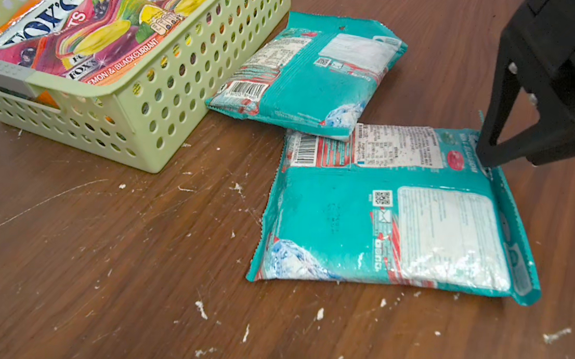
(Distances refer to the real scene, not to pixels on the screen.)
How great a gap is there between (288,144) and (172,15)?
17.1cm

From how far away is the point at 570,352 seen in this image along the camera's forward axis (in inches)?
7.27

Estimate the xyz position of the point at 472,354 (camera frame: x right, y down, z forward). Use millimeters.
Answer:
(100, 88, 188)

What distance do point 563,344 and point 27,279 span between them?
12.84 inches

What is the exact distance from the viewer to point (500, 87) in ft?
0.667

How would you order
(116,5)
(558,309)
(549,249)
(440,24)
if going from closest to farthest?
(558,309), (549,249), (116,5), (440,24)

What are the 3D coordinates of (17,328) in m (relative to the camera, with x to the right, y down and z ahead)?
(-0.164, 0.085, 0.217)

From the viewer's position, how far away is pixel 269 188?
266 mm

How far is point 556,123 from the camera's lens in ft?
0.537

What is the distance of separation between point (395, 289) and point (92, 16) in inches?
13.41

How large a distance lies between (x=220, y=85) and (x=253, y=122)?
0.049 m

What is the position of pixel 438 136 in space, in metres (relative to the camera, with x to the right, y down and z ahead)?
(0.114, -0.030, 0.261)

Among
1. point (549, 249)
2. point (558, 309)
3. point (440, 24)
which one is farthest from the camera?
point (440, 24)

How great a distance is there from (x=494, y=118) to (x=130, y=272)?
25.1 centimetres

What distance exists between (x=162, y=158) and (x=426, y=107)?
0.749ft

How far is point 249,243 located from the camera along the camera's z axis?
239mm

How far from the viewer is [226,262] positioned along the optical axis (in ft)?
0.761

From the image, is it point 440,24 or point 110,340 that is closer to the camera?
point 110,340

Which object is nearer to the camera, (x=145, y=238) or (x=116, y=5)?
(x=145, y=238)

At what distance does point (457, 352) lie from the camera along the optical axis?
0.189m

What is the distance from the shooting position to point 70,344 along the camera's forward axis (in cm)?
20.8

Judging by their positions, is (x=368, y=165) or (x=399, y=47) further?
(x=399, y=47)

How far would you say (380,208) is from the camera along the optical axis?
222 mm
